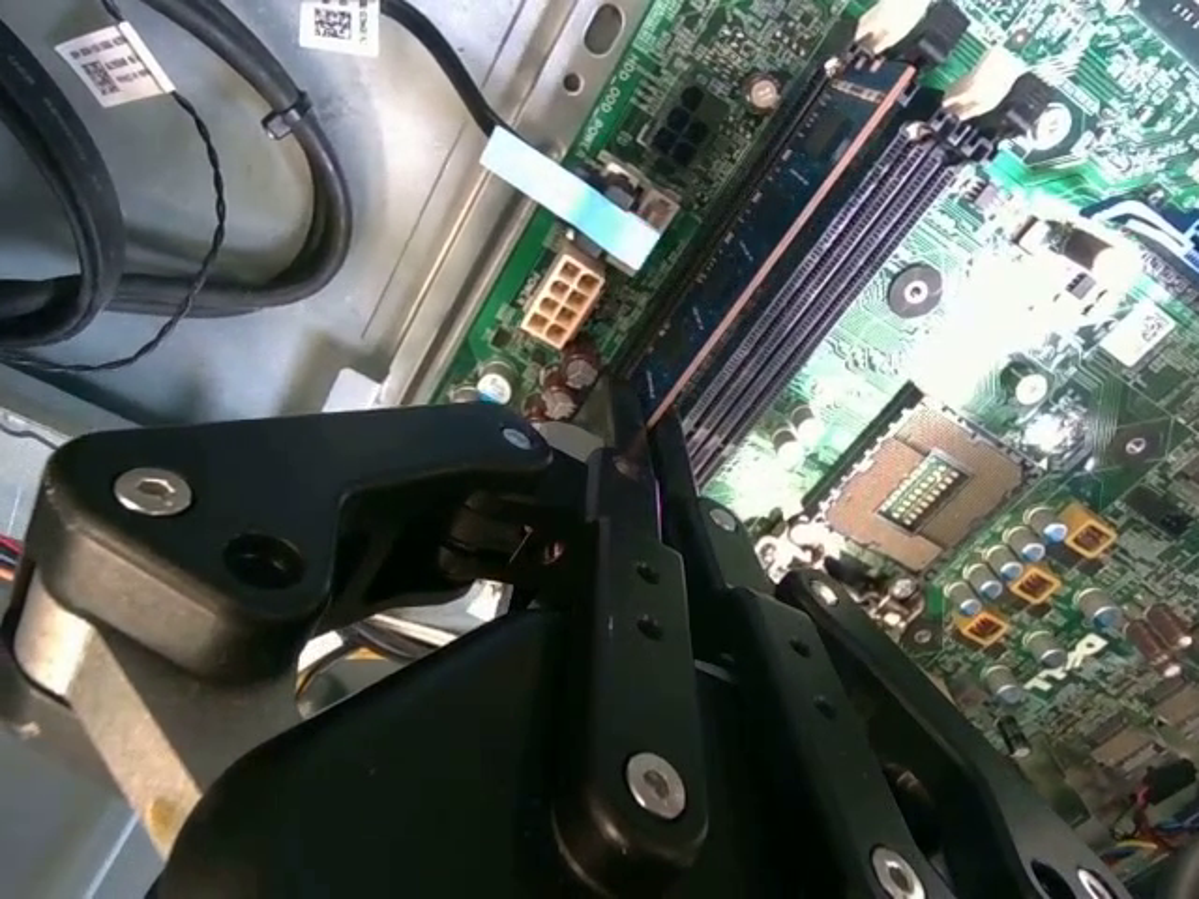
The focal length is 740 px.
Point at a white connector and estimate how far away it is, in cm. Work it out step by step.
Pixel: (564, 302)
Edge pixels: (540, 340), (587, 256)
Apparent span = √((587 − 540)² + (340 − 256)²) = 96 px
Actual span ≈ 2.0 cm
Distance from the camera = focal length × actual span ÷ apparent span = 740 × 2.0 ÷ 96 = 15.4 cm
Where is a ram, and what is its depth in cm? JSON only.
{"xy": [769, 253], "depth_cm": 13.3}
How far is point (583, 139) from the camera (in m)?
0.147
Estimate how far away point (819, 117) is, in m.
0.134
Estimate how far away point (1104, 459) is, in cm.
18.5
